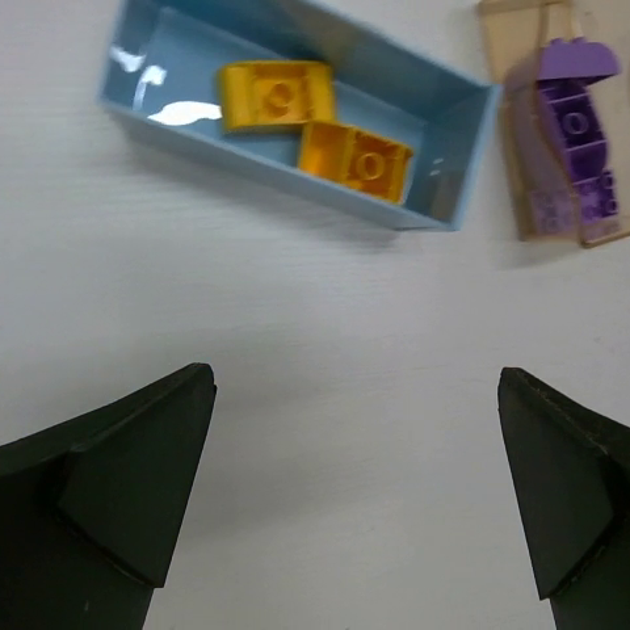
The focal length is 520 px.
(1) I'm about to grab the yellow-orange lego at (264, 95). How wide is it (centimetres)?
Solution: Around 3.5 cm
(2) How long is it, the yellow-orange lego at (264, 95) (centimetres)?
Solution: Around 6.0 cm
(3) What distance is the yellow-orange lego at (264, 95) from the camera at (centimetres)?
Solution: Around 27.1 cm
